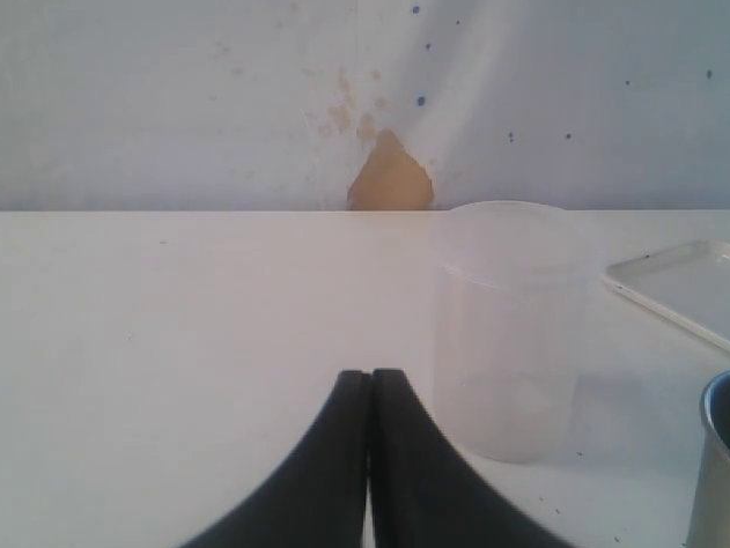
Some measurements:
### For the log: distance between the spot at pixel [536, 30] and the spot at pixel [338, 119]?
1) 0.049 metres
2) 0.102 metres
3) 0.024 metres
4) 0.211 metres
4)

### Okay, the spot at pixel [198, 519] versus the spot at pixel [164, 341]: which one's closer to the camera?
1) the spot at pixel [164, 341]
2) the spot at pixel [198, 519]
2)

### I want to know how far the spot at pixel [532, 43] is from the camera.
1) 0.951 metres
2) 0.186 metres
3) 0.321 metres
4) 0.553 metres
4)

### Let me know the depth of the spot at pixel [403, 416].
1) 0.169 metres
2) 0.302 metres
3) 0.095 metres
3)

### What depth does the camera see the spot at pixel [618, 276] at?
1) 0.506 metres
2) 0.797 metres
1)

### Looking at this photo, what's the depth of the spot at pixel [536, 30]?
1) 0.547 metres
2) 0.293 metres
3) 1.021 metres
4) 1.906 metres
1)

